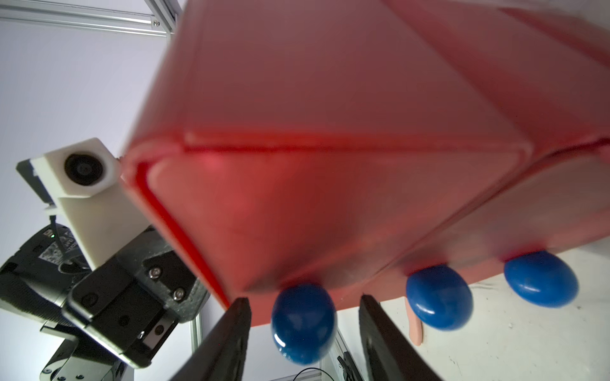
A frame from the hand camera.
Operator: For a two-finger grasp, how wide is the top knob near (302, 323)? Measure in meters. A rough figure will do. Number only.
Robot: 0.03
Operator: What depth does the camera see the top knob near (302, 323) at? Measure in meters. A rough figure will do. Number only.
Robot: 0.09
